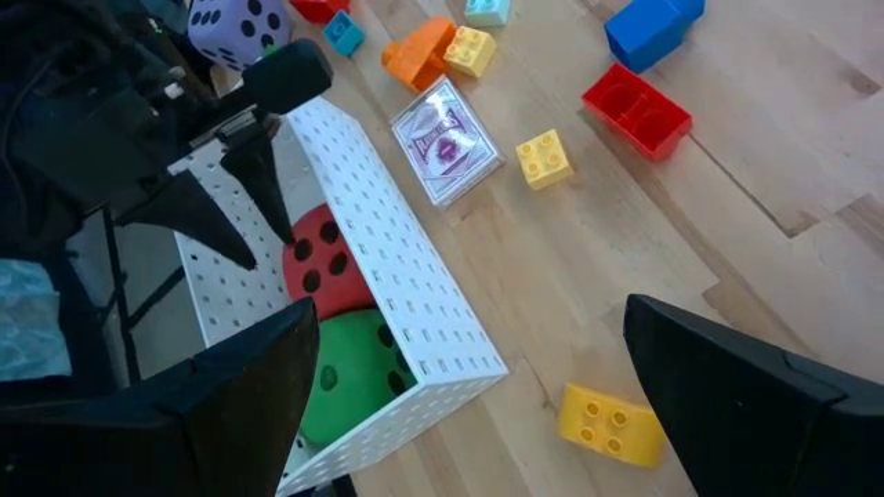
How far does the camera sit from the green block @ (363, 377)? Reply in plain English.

292 mm, roughly.

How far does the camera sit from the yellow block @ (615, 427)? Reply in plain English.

269 mm, roughly.

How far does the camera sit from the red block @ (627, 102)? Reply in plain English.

285 mm, roughly.

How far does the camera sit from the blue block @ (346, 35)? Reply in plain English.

452 mm, roughly.

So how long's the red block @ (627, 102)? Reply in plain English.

Roughly 65 mm at its longest.

